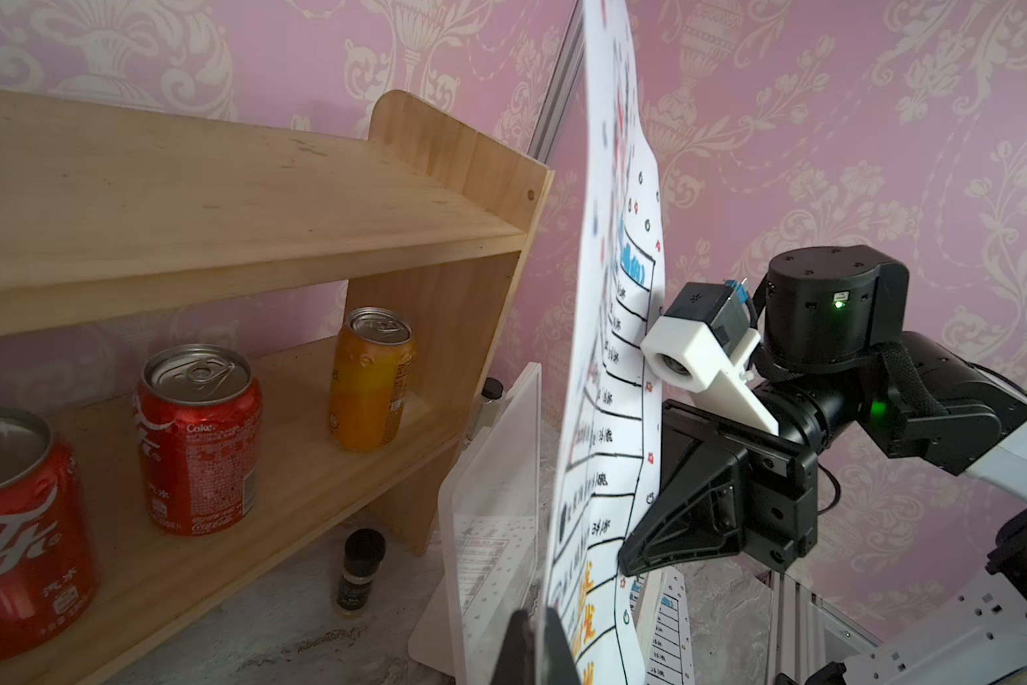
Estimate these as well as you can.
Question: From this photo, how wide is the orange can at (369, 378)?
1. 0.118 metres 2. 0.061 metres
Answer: 2

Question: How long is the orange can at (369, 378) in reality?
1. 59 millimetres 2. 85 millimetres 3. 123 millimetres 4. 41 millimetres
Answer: 3

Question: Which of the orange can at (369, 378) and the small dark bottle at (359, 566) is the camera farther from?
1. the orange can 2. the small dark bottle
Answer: 2

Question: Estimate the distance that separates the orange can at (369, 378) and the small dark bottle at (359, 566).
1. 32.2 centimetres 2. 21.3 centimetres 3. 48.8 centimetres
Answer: 2

